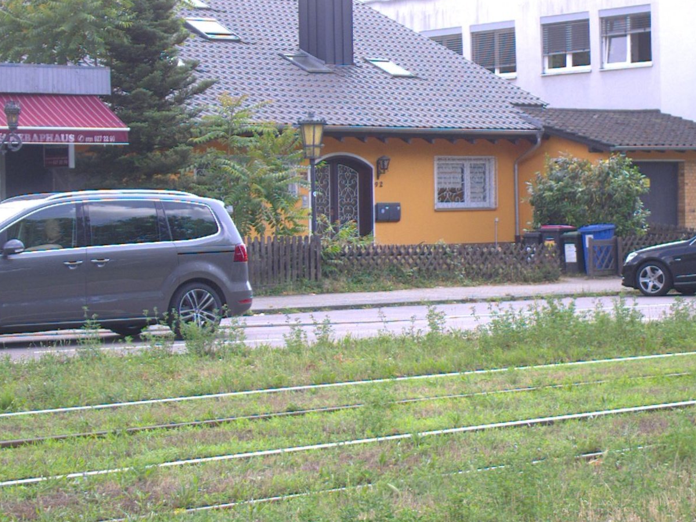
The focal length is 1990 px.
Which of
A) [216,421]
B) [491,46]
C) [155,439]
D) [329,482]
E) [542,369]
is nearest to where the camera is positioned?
[329,482]

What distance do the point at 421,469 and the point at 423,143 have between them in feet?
120

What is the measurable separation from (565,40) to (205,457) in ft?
168

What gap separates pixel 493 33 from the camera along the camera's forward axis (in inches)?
2536

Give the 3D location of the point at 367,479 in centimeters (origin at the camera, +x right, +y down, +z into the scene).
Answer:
(9, 106, 973)

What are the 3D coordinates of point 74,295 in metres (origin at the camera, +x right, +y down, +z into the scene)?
(-2.99, 0.38, 21.71)

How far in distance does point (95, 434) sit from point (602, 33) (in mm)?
48972

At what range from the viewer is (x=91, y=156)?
37.5 m

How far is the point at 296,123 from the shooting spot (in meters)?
36.9

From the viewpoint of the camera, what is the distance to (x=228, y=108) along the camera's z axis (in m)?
36.6

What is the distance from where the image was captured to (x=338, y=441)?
12.4 meters

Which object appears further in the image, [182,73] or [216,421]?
[182,73]

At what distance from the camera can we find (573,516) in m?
8.12

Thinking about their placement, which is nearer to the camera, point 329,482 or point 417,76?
point 329,482

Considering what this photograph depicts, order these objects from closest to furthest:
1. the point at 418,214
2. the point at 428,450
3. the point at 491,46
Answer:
the point at 428,450, the point at 418,214, the point at 491,46

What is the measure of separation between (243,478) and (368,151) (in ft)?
118

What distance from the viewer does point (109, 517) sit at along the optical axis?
30.9 feet

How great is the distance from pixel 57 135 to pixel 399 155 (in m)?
13.3

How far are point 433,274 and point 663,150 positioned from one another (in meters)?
13.0

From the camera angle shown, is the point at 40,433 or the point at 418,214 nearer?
the point at 40,433

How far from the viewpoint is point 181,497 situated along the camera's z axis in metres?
10.1

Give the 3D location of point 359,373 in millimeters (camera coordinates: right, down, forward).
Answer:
(100, 939, 16784)

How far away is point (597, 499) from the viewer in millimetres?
9363
